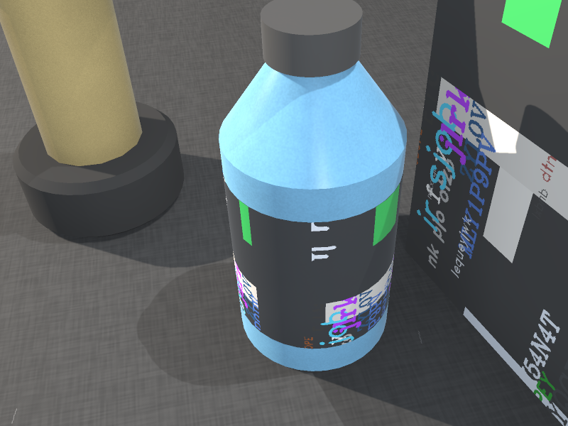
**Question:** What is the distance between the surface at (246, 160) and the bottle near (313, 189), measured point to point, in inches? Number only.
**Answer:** 0.9

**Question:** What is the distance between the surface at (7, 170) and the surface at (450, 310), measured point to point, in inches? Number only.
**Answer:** 10.2

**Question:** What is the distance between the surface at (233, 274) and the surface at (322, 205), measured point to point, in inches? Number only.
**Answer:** 4.3

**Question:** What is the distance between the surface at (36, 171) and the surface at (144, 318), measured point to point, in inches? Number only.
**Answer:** 3.6

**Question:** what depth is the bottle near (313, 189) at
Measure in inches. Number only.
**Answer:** 7.2

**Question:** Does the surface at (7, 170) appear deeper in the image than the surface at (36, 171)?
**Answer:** Yes

